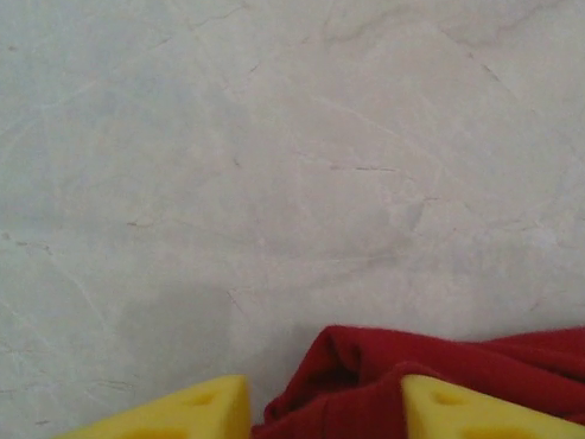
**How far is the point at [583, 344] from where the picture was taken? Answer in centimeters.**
Approx. 15.1 cm.

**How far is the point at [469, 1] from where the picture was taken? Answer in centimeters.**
Approx. 18.8 cm.

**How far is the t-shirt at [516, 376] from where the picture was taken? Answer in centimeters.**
Approx. 13.6 cm.

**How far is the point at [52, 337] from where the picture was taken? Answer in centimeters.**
Approx. 13.0 cm.

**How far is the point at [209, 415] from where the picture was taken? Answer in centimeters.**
Approx. 7.3 cm.

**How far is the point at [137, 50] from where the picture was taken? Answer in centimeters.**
Approx. 15.2 cm.

